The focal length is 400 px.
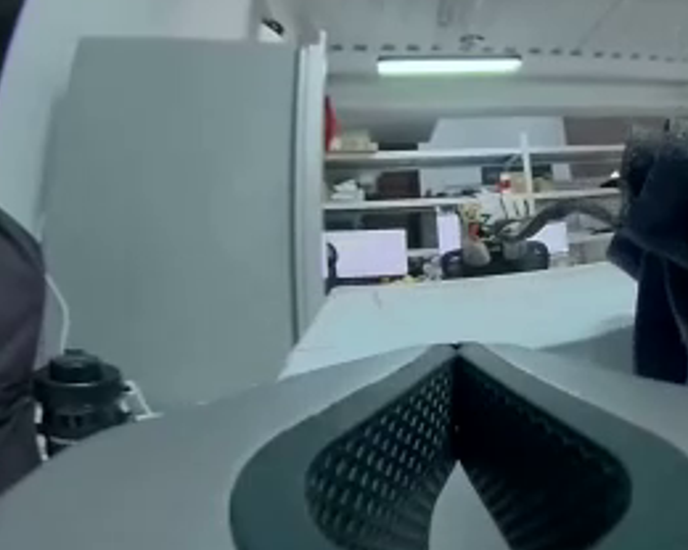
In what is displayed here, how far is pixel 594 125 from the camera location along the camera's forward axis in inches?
130.79

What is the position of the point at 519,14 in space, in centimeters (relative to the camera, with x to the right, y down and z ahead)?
(132.6, -202.4, 245.1)

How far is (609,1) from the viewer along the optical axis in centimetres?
207.0

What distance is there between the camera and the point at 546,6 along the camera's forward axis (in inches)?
90.06

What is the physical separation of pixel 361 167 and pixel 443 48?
1.320m

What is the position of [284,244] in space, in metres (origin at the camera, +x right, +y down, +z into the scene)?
(-0.113, -0.056, 0.787)

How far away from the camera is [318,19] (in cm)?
274.9

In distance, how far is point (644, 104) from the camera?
3.076m

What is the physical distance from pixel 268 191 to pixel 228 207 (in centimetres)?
8.0

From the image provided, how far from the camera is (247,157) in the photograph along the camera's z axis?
768 mm

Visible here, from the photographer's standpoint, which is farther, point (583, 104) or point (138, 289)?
point (583, 104)

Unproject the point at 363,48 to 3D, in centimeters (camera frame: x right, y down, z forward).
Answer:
(9.6, -198.6, 319.3)

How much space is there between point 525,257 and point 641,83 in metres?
3.238

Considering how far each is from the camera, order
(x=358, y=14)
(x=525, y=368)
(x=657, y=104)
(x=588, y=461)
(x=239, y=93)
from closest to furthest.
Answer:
(x=588, y=461)
(x=525, y=368)
(x=239, y=93)
(x=358, y=14)
(x=657, y=104)

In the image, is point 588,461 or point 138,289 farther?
point 138,289

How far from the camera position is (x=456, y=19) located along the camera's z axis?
2.593m

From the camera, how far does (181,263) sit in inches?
30.51

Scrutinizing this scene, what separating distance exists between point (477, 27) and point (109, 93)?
9.798ft

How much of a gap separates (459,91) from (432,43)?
549 mm

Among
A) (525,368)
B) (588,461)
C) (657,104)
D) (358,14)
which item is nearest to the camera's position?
(588,461)

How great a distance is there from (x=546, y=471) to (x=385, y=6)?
3180mm

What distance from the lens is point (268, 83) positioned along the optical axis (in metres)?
0.756
